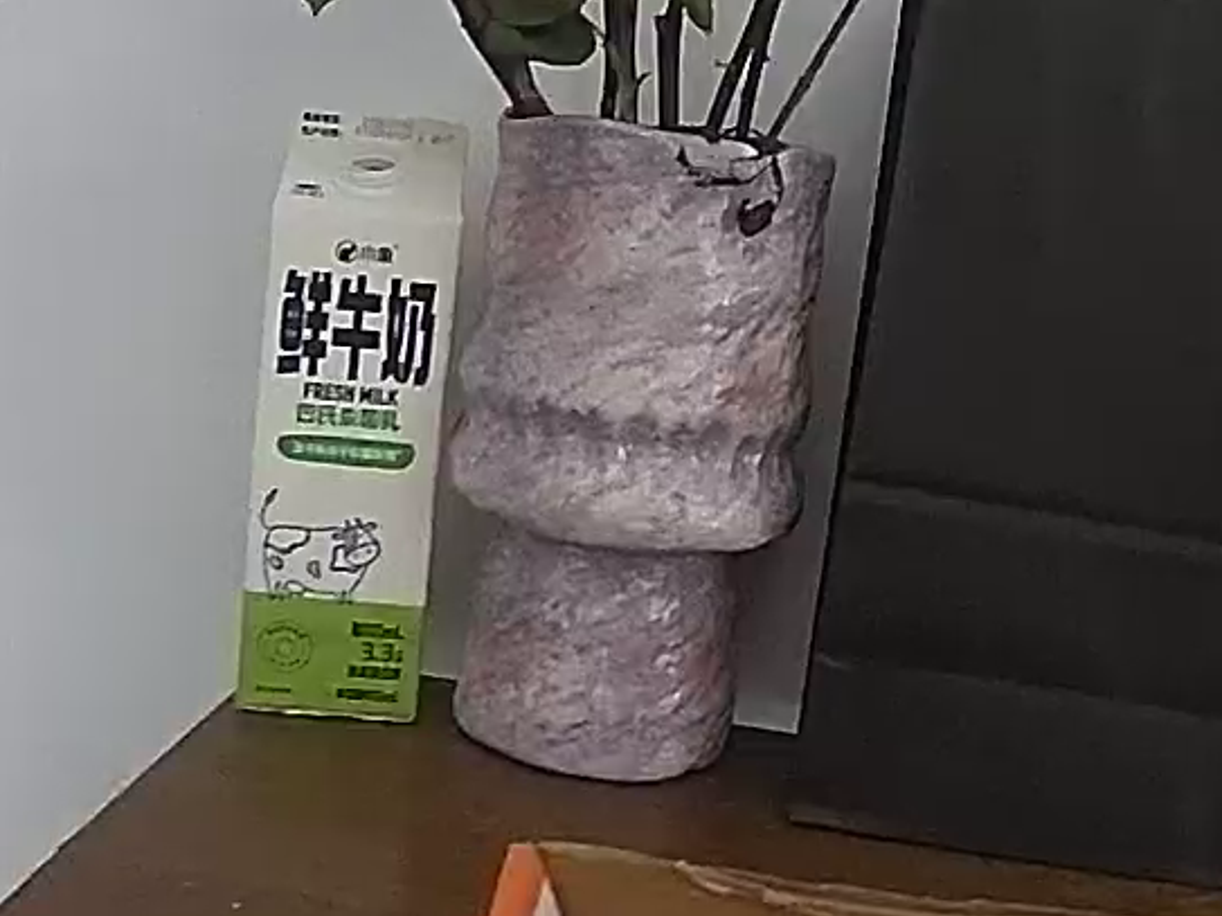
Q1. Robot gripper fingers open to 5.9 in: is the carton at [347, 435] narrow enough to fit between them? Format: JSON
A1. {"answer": true}

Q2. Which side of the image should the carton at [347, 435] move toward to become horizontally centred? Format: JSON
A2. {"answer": "right"}

